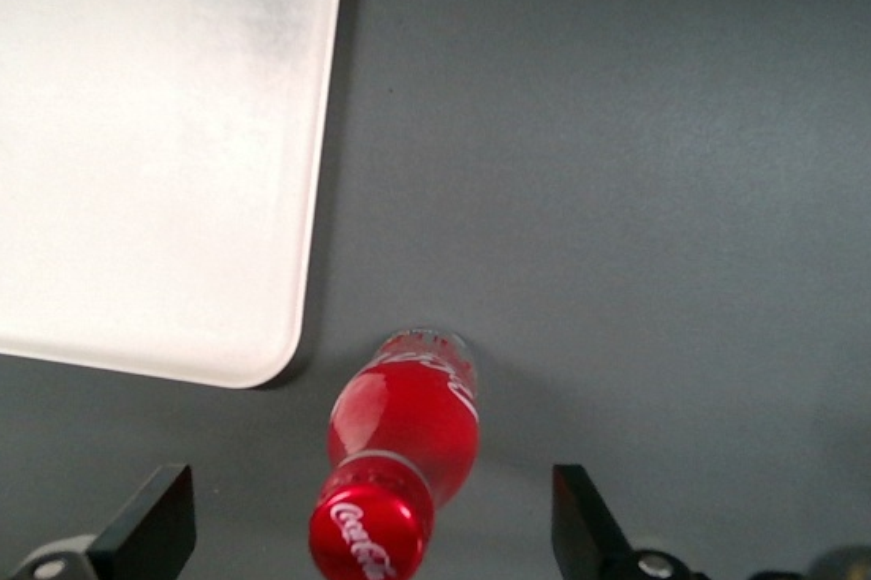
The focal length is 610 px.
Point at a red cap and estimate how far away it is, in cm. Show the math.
Location: (370, 523)
Opposite edges: (318, 503), (425, 547)
Span in the image = sqrt((425 - 318)**2 + (547 - 503)**2) = 116 px
Physical span ~ 2.6 cm
Depth = focal length * physical span / span in the image = 610 * 2.6 / 116 = 13.7 cm
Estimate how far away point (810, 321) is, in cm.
30.4
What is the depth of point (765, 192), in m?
0.304
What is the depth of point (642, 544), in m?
0.313
